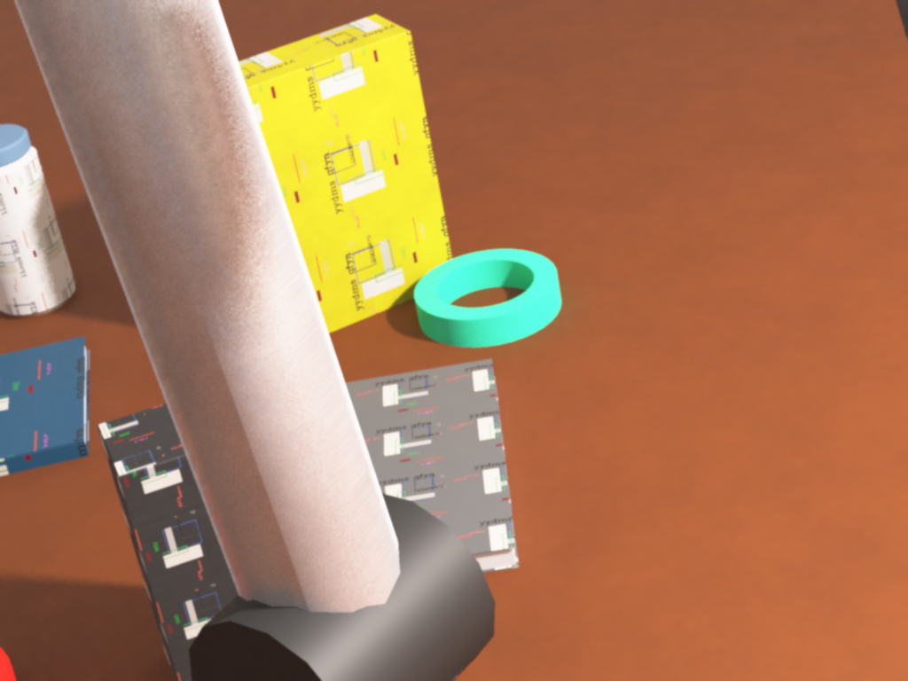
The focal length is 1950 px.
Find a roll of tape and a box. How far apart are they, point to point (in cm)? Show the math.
Roll of tape: at (494, 317), depth ≈ 144.8 cm
Box: at (353, 163), depth ≈ 147.3 cm
Difference across the image ≈ 15.7 cm
Depth difference = 147.3 − 144.8 = 2.5 cm
Distance = √(difference across the image² + depth difference²) = √(15.7² + 2.5²) = 15.9 cm
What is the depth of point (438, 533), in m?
0.92
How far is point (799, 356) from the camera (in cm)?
137.5
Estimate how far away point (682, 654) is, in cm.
111.5
